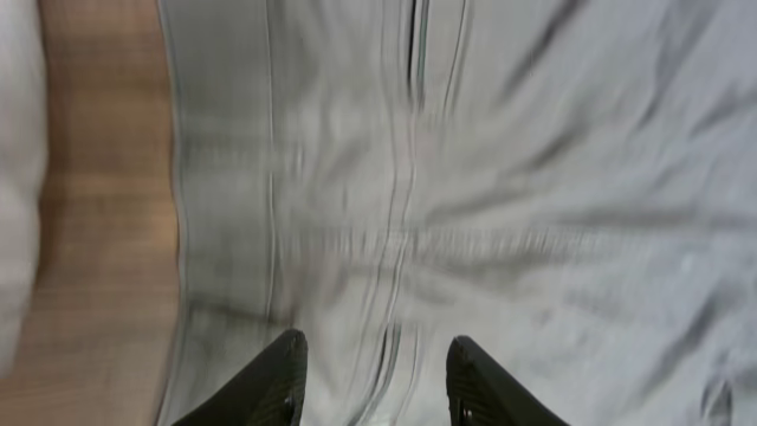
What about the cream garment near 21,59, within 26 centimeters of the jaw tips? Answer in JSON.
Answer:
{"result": true}
